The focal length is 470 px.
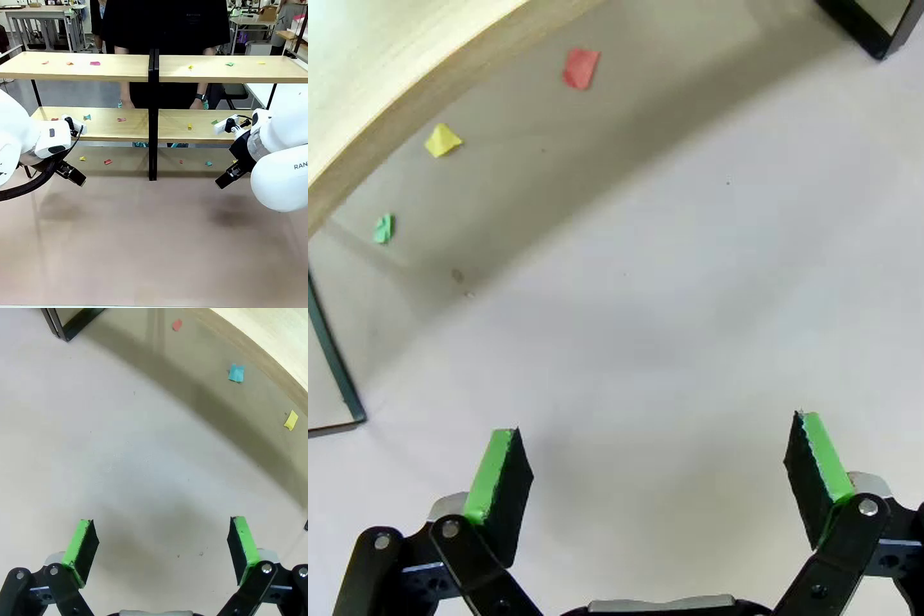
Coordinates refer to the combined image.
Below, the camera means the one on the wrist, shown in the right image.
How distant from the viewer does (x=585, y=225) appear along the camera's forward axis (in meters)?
0.245

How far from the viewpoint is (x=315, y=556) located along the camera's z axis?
0.886 ft

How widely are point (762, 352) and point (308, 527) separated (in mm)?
345

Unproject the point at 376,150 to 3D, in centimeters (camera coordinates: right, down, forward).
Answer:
(-6.1, -3.9, 10.2)

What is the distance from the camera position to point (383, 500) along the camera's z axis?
0.849 ft

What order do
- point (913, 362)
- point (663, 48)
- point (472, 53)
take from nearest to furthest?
point (472, 53) → point (913, 362) → point (663, 48)

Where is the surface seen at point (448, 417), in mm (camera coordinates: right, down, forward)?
(-97, 62, 253)

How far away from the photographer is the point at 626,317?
0.237 m

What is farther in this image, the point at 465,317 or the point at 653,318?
the point at 465,317

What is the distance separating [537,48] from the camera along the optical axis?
262 millimetres

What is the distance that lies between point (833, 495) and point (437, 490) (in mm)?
232

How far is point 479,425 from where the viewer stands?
0.816ft

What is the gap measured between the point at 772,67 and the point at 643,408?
20.3 centimetres

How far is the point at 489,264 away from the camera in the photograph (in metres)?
0.254

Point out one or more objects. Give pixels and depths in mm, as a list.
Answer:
- red scrap [581,67]: 255 mm
- yellow scrap [441,140]: 269 mm
- green scrap [384,229]: 272 mm

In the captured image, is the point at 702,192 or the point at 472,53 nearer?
the point at 472,53

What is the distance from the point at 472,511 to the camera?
3.85 inches

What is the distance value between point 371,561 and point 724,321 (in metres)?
0.189
